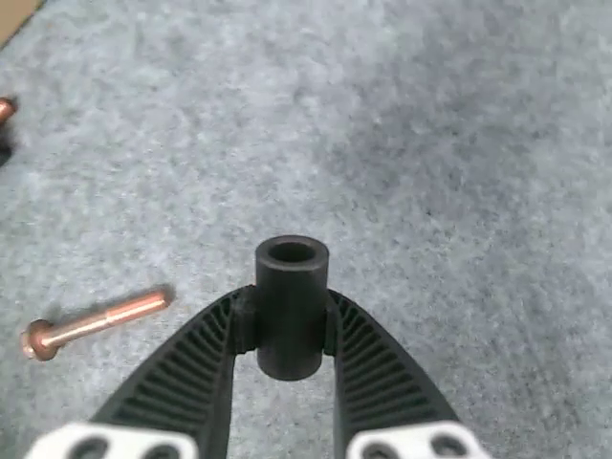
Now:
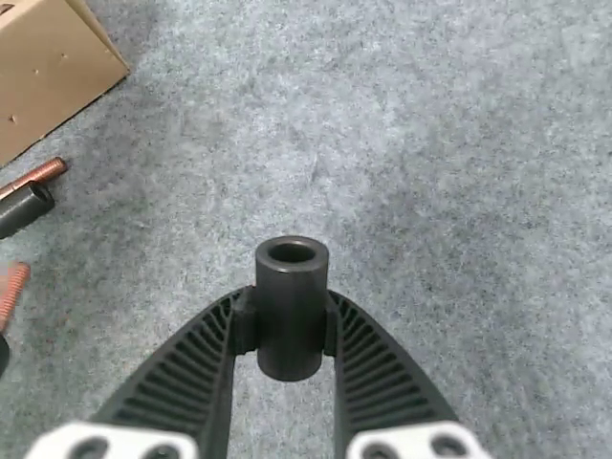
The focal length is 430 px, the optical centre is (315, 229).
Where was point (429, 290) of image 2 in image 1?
[428, 214]
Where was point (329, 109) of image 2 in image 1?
[304, 7]
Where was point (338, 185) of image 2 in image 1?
[323, 104]
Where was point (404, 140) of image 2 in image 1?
[396, 41]
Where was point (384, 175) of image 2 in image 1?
[375, 88]
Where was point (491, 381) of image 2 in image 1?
[490, 299]
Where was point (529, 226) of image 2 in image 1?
[535, 135]
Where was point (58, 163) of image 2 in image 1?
[4, 106]
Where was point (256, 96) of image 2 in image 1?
out of view
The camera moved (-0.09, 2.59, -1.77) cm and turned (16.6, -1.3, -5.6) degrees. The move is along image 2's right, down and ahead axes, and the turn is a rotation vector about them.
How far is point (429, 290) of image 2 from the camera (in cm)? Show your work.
Match in image 1: (428, 214)
Lens distortion: small
With the camera's turn undone = (428, 214) rotated by (-16.6, 1.3, 5.6) degrees = (438, 353)
Shift in y = 353 - 290 = 63 px
Pixels from centre = 353 - 229 = 124 px
Depth = (focal length * move down - pixels from centre * move ahead) / shift = (430 * 2.59 - 124 * (-1.77)) / 63 = (1113.7 - (-219.48)) / 63 = 1333.18 / 63 = 21.2 cm
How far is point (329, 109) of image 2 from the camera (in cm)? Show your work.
Match in image 1: (304, 7)
Lens distortion: small
With the camera's turn undone = (304, 7) rotated by (-16.6, 1.3, 5.6) degrees = (328, 148)
Shift in y = 148 - 109 = 39 px
Pixels from centre = 148 - 229 = -81 px
Depth = (focal length * move down - pixels from centre * move ahead) / shift = (430 * 2.59 - (-81) * (-1.77)) / 39 = (1113.7 - 143.37) / 39 = 970.33 / 39 = 24.9 cm
